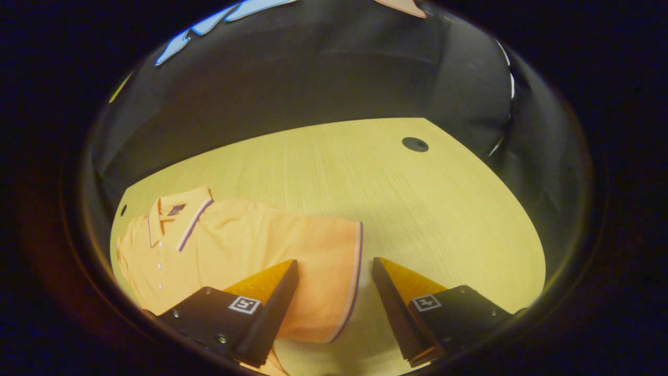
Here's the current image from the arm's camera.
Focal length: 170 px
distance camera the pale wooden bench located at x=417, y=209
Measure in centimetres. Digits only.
18.1
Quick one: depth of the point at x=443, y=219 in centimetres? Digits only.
16.8
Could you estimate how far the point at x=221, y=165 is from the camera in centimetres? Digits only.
26.9
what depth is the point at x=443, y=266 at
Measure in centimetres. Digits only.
13.0
